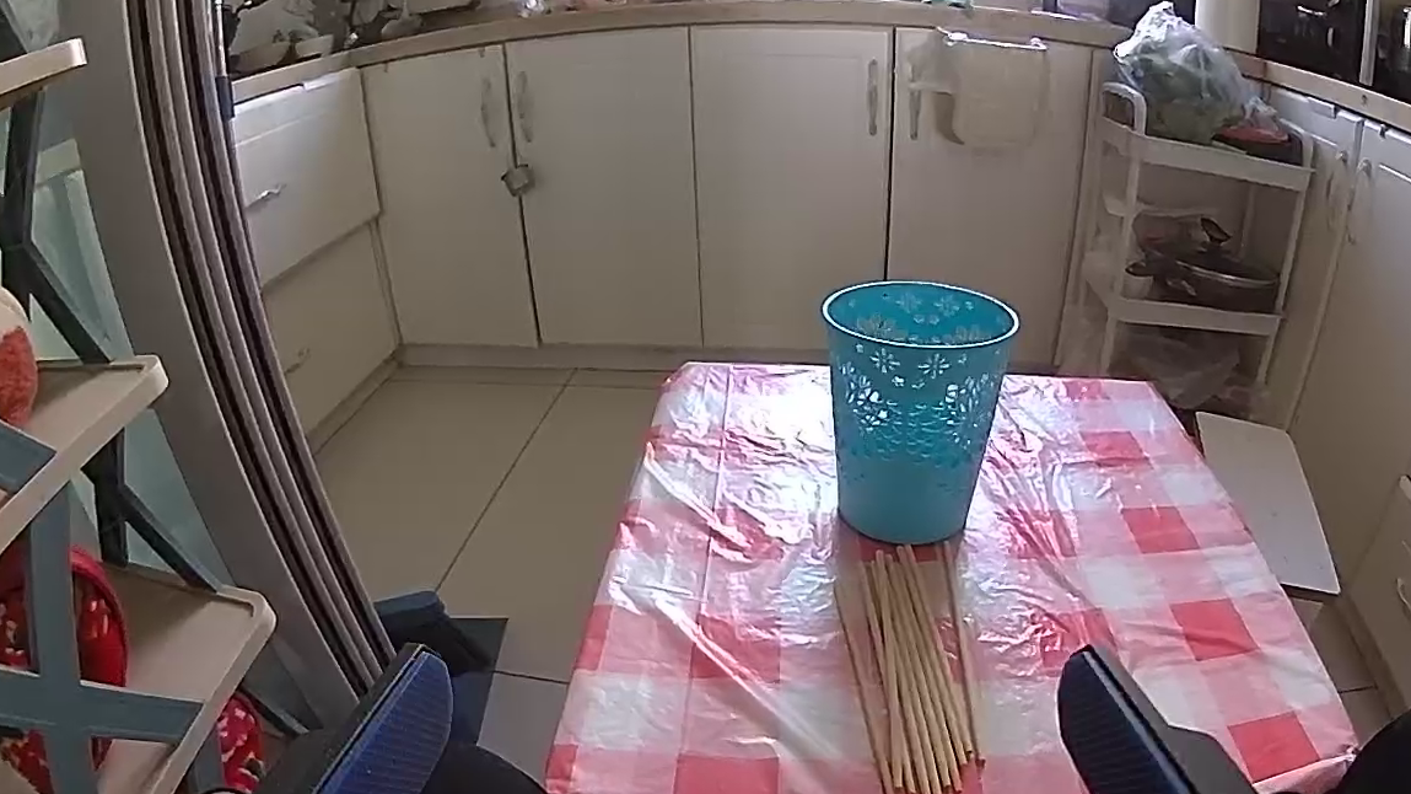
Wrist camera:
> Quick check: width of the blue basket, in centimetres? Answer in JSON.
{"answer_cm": 11.0}
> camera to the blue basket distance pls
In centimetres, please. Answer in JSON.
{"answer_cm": 44.8}
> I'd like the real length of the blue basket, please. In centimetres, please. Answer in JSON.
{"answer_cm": 19.3}
